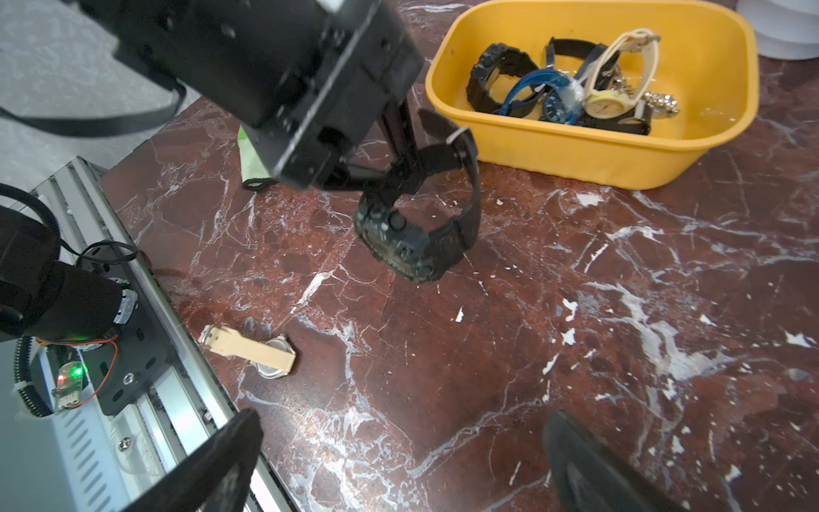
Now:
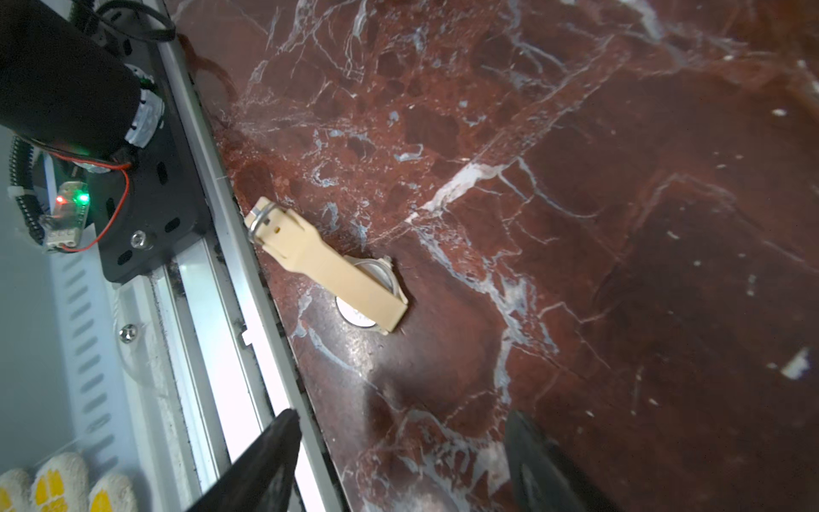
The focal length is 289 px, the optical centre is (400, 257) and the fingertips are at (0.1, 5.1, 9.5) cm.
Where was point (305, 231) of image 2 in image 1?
[231, 333]
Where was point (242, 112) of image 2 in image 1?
[188, 284]
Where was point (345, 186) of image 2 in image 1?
[255, 305]
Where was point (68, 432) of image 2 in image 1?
out of view
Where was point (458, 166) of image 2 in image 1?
[312, 276]
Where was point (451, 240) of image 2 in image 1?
[314, 314]
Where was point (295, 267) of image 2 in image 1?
[228, 353]
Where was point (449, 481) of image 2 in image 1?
[333, 439]
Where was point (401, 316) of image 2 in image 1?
[293, 362]
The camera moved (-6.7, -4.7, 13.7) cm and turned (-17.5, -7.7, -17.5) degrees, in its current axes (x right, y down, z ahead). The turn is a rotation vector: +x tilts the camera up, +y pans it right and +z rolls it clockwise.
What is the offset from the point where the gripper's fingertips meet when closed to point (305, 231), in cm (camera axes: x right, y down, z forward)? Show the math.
Same point in image 1: (231, 333)
Lens distortion: small, but non-square pixels can throw off triangulation
Depth ~ 12.3 cm
Right of the camera = (x - centre x) * depth / focal length = (305 - 400) * 12.3 / 289 = -4.0 cm
Down from the camera = (y - centre y) * depth / focal length = (231 - 257) * 12.3 / 289 = -1.1 cm
Offset = (right, down, depth) - fingertips = (-4.0, -1.1, 12.3) - (0.1, 5.1, 9.5) = (-4.1, -6.2, 2.8) cm
Between the fingers? no
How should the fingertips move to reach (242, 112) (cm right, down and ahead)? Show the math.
Same point in image 1: (188, 284)
Lens distortion: small, but non-square pixels can throw off triangulation
Depth ~ 18.7 cm
Right of the camera ~ -10.2 cm
Down from the camera ~ -8.7 cm
Offset = (right, down, depth) - fingertips = (-10.2, -8.7, 18.7) - (0.1, 5.1, 9.5) = (-10.3, -13.8, 9.2) cm
Between the fingers? no
